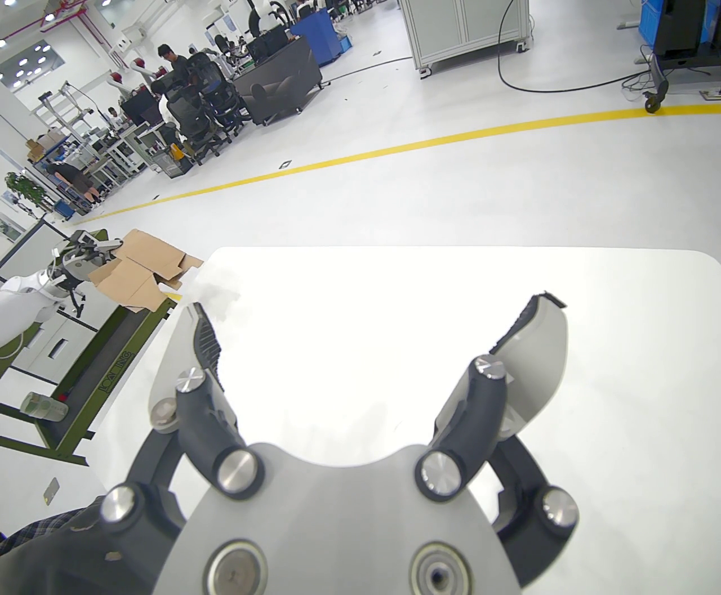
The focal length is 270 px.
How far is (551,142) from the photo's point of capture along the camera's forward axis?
137.6 cm

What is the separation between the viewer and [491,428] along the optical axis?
6.4 cm

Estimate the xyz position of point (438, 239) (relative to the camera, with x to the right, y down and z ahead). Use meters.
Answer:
(0.434, -0.237, 1.312)

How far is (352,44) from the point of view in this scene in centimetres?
452.0

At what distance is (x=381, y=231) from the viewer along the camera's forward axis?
59.61 inches

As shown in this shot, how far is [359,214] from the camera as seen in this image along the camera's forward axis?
5.538 feet

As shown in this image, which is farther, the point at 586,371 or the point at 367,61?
the point at 367,61

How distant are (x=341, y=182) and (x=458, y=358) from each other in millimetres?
1877

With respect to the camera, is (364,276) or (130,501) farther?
(364,276)

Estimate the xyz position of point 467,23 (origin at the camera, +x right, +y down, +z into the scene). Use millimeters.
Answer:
(1011, -2256, 2107)

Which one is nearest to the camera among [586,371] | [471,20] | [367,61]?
[586,371]

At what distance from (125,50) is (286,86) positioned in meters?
4.68

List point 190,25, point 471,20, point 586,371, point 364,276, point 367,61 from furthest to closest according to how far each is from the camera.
1. point 190,25
2. point 367,61
3. point 471,20
4. point 364,276
5. point 586,371

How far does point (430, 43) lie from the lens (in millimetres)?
2305

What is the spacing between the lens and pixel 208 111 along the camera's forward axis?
10.875 feet

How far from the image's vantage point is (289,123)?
333.6 centimetres

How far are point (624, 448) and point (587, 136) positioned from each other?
1729 millimetres

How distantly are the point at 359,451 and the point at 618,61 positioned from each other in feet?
9.18

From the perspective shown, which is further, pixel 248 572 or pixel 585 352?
pixel 585 352

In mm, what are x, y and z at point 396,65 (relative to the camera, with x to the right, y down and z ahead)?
(572, -2705, 3130)

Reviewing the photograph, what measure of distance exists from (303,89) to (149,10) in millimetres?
4455

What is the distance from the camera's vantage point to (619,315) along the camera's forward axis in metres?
0.30

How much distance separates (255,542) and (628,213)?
1.51 m
